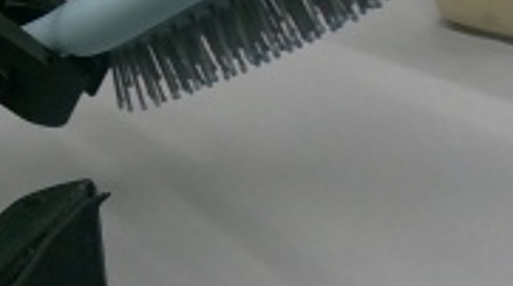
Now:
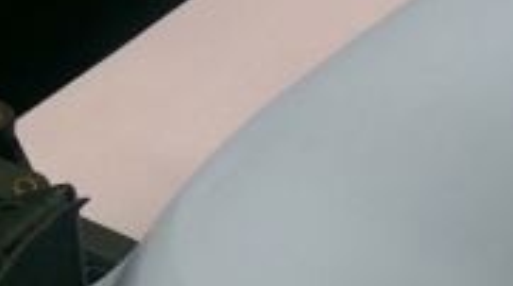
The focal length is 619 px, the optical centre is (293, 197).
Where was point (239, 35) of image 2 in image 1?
hidden
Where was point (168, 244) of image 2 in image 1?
moved
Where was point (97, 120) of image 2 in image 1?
hidden
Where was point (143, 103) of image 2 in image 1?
hidden
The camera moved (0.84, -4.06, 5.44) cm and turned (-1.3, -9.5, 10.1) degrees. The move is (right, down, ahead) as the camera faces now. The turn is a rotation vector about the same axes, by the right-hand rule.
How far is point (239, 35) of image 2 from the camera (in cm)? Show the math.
In image 1: hidden, so can't triangulate
Depth ≈ 40.8 cm
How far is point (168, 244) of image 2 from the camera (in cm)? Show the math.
In image 1: it moved, so can't triangulate
Depth ≈ 8.7 cm
